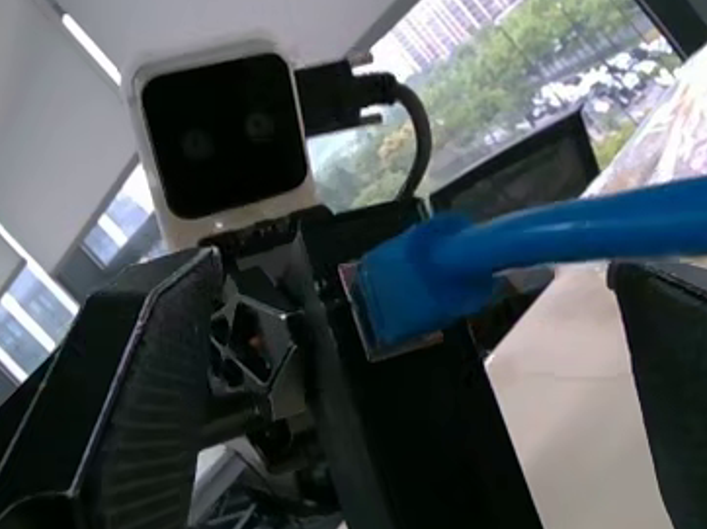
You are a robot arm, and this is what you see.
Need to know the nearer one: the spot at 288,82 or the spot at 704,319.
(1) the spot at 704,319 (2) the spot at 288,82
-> 1
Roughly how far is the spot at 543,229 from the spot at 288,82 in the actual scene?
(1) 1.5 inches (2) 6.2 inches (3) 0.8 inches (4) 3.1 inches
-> 2
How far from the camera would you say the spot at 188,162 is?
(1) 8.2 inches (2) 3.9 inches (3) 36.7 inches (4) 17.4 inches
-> 1
